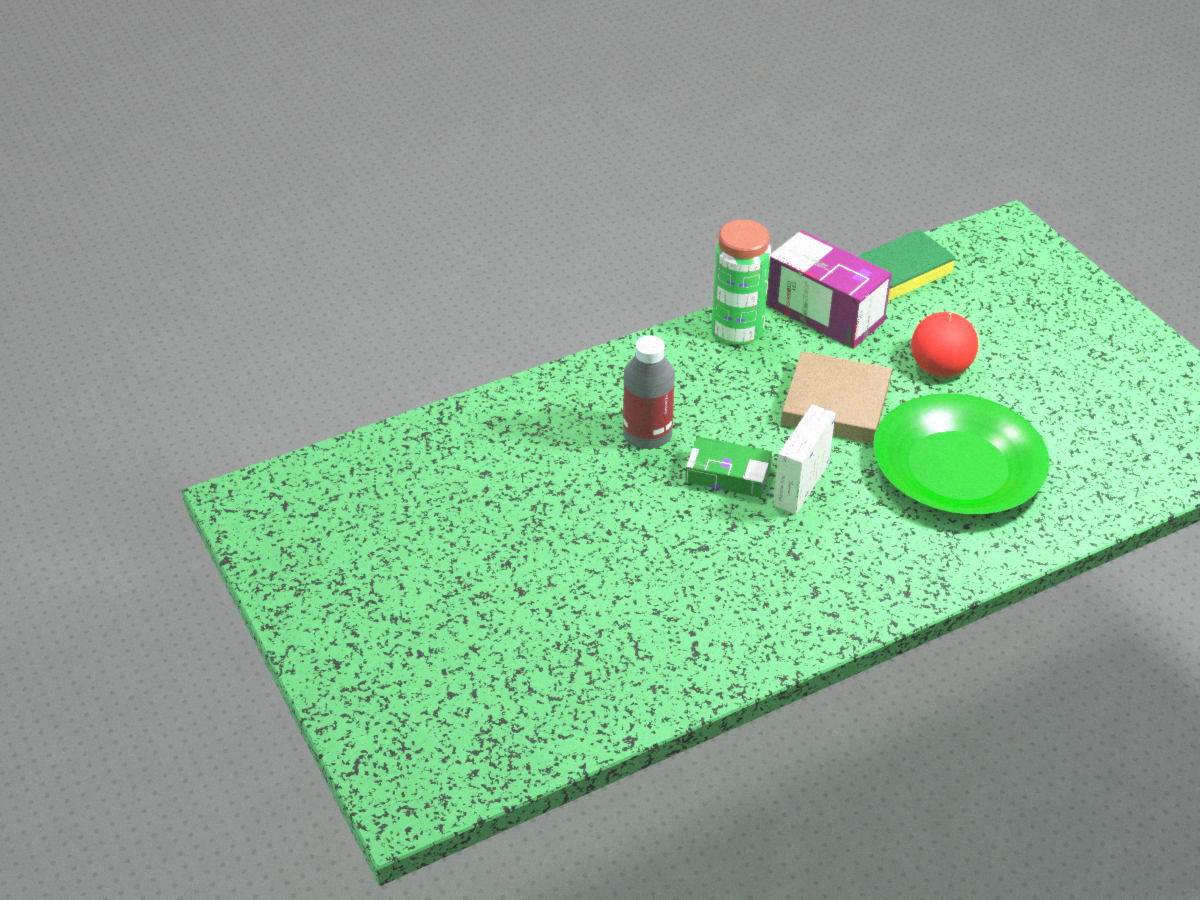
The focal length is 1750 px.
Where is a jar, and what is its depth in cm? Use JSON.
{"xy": [740, 282], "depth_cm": 196.7}
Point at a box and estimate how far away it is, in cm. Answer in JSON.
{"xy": [728, 466], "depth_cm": 185.7}
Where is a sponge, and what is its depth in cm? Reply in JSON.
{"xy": [911, 261], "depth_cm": 211.3}
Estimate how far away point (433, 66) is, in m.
3.880
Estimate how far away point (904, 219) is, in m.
3.475
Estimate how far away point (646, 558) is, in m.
1.794
